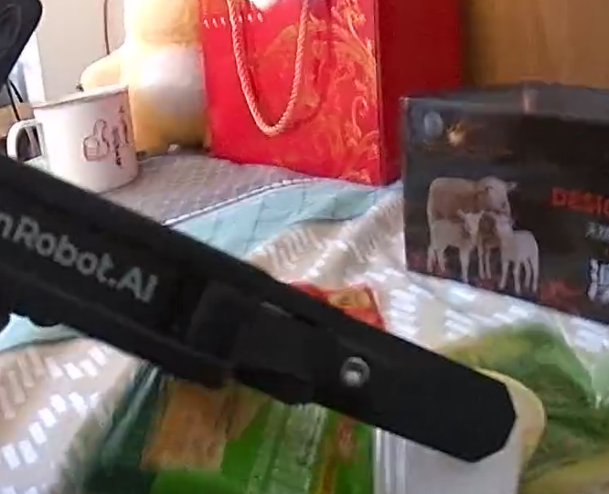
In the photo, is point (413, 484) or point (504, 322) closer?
point (413, 484)

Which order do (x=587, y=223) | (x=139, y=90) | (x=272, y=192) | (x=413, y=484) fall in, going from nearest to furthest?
1. (x=413, y=484)
2. (x=587, y=223)
3. (x=272, y=192)
4. (x=139, y=90)

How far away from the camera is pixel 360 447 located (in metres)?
0.168

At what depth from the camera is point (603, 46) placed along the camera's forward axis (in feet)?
1.449

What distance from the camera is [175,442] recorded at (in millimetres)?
174

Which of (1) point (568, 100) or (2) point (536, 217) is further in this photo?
(1) point (568, 100)

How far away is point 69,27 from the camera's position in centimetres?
85.3

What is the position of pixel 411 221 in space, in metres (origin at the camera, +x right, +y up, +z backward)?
(0.051, 0.013, -0.323)

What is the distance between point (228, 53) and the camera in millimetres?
575

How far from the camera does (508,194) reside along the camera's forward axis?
27.7 cm

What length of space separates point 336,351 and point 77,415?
168 mm

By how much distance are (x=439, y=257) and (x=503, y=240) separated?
0.124 feet

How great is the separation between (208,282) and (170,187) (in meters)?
0.461

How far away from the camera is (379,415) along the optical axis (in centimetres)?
11.8

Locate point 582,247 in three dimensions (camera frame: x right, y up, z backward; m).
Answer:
(0.110, 0.002, -0.256)

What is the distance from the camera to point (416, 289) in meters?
0.304

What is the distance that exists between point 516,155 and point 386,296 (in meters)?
0.085

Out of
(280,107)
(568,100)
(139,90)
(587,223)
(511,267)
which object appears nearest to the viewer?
(587,223)

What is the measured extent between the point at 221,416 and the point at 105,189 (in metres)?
0.434

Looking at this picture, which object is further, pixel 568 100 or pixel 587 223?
pixel 568 100

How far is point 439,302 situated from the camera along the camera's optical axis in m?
0.291

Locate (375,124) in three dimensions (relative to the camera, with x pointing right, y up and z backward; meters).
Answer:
(0.049, 0.089, -0.486)

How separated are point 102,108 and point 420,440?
19.64 inches
